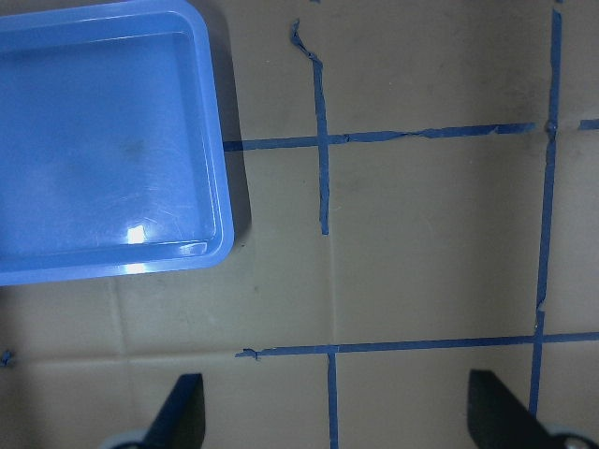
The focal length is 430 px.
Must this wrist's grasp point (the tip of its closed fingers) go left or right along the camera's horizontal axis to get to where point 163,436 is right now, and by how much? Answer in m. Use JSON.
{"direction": "left", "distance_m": 0.047}

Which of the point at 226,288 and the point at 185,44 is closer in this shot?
the point at 185,44

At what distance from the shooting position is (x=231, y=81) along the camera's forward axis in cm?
44.1

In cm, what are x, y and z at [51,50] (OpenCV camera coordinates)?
(-25.7, -17.3, 43.6)

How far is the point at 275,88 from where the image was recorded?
1.447ft

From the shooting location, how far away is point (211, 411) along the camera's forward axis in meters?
0.52

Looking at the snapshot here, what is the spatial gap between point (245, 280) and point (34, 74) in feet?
1.00

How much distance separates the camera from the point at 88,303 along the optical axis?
496mm

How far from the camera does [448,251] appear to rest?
475 mm

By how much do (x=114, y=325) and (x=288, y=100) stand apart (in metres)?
0.33

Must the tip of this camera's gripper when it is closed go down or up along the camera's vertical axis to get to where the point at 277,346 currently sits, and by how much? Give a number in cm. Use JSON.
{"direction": "down", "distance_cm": 8.5}

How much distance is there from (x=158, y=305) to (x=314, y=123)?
270mm

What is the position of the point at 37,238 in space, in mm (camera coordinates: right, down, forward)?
(-297, 18, 479)

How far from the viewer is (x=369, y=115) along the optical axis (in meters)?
0.45

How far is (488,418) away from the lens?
129 mm

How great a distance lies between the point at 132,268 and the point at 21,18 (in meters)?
0.26

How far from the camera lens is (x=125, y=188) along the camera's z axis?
0.47 m

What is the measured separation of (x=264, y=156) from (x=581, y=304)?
1.284ft

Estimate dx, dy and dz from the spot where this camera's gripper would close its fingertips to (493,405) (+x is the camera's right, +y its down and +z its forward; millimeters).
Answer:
(44, -7, -34)

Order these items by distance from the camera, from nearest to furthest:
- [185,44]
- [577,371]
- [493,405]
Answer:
1. [493,405]
2. [185,44]
3. [577,371]

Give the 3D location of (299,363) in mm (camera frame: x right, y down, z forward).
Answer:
(-6, 166, 507)

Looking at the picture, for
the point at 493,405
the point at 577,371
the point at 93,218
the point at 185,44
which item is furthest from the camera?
the point at 577,371

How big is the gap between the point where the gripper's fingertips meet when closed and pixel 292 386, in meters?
0.38

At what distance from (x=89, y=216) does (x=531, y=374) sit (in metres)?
0.54

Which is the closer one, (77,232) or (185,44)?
(185,44)

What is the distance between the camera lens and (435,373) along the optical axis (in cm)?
50.7
